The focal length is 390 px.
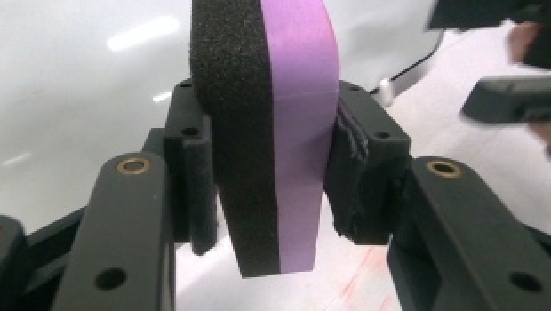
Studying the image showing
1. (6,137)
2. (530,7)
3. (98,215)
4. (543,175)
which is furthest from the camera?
(543,175)

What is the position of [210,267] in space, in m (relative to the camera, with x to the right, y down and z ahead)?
(-0.038, 0.064, 0.220)

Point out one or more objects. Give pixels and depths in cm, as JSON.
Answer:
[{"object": "eraser", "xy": [265, 100], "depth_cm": 8.9}]

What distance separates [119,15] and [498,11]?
0.625 feet

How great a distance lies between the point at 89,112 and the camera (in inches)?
6.21

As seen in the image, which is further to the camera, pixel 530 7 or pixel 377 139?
pixel 530 7

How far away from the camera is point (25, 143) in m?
0.143

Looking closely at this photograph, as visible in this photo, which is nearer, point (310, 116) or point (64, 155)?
point (310, 116)

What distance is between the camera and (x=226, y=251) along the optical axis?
0.228 m

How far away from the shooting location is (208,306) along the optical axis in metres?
0.209

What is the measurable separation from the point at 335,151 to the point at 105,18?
0.116 meters

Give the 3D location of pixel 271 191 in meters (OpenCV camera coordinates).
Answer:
(-0.002, 0.010, 0.109)

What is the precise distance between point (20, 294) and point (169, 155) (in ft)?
0.122

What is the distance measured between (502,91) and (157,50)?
0.148 meters

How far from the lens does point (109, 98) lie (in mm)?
162

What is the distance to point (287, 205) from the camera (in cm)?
11.4

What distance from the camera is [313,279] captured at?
9.29 inches

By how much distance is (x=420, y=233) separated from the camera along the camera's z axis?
3.10 inches
